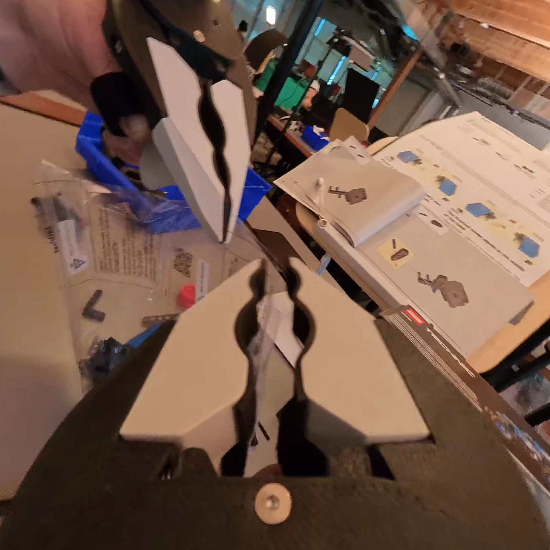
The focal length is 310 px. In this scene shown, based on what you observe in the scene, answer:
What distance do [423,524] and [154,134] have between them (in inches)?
6.98

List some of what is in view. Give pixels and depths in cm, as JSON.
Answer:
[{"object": "bag", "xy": [131, 265], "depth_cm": 18.1}, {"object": "open instruction booklet", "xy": [446, 280], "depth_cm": 38.8}]

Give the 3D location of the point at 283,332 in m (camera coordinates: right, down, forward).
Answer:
(0.014, 0.094, 0.497)

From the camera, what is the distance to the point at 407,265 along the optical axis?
0.401m

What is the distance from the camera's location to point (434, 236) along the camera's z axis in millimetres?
417

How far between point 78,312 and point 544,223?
55.1cm

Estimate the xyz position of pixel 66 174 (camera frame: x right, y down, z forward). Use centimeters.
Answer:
(-11.1, -5.3, 16.8)

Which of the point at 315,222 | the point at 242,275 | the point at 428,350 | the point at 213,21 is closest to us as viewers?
the point at 242,275

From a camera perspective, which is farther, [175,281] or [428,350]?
[428,350]

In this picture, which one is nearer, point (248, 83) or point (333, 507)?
point (333, 507)

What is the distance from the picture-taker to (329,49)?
2140 millimetres

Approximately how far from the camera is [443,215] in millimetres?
436

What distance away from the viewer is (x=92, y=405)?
0.068 meters

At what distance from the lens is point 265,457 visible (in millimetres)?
324

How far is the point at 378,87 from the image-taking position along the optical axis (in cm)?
187.1

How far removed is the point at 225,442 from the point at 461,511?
0.047 meters

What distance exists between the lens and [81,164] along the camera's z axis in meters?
0.559

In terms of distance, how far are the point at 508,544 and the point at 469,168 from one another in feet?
1.776
